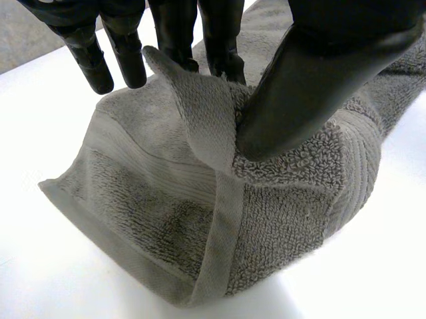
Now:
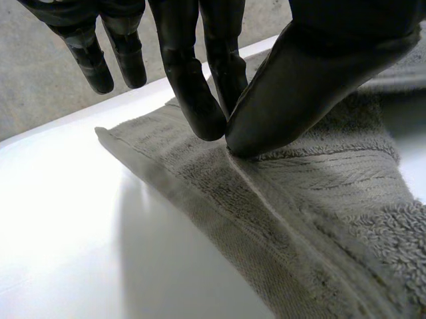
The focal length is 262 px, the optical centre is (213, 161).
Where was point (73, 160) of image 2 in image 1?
[27, 140]
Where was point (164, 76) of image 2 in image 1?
[101, 28]
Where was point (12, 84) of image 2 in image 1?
out of view
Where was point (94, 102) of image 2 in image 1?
[26, 60]
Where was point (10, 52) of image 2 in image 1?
out of view
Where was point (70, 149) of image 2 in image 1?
[19, 127]
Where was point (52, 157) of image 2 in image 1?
[2, 136]
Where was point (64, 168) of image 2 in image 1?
[20, 149]
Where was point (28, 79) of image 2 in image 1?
out of view
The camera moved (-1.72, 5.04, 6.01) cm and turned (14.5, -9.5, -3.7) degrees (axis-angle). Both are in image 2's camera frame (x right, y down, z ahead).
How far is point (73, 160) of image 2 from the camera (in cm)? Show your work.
In image 1: (27, 140)
Lens distortion: small
With the camera's turn undone = (27, 140) rotated by (-14.5, 9.5, 3.7) degrees = (85, 196)
Disparity in y = 196 - 160 = 36 px
Pixels from centre = 196 - 161 = 35 px
Depth = (focal length * move down - pixels from centre * move ahead) / disparity = (262 * 5.04 - 35 * 6.01) / 36 = (1320.48 - 210.35) / 36 = 1110.13 / 36 = 30.8 cm
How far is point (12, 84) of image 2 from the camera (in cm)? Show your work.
In image 1: out of view, so can't triangulate
Estimated depth: about 55.4 cm
